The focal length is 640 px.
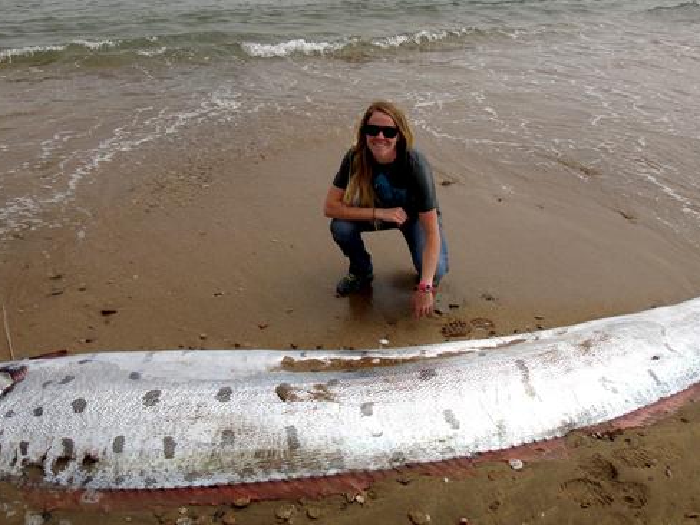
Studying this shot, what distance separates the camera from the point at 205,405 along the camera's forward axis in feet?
11.4

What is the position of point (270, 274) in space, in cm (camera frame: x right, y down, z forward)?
(-65, 10, 519)

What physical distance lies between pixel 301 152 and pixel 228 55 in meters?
5.47

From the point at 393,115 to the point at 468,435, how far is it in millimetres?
1935

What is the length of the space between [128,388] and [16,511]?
2.63ft

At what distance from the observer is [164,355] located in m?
3.90

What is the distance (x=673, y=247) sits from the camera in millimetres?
5614

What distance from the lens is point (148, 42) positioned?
40.6 ft

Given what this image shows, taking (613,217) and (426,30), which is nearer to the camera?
(613,217)

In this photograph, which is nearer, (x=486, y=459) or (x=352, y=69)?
(x=486, y=459)

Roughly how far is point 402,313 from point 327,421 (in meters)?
1.57

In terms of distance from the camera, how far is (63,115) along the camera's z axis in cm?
847

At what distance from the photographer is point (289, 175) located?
682cm

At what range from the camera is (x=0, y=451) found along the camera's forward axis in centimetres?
340

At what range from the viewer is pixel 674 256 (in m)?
5.50

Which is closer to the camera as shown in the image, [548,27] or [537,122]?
[537,122]

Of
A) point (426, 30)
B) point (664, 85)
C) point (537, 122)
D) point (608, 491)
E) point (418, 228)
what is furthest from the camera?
point (426, 30)

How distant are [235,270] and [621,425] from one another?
9.94ft

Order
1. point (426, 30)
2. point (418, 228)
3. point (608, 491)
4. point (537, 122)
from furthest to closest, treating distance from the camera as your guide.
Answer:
point (426, 30) > point (537, 122) > point (418, 228) > point (608, 491)

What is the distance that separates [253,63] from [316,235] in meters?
6.72

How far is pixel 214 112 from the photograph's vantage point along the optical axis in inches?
344

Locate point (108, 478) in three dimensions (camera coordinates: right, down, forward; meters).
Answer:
(-1.25, 1.11, 3.28)

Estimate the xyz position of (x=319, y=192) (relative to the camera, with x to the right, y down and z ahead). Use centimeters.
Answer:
(-31, -70, 642)
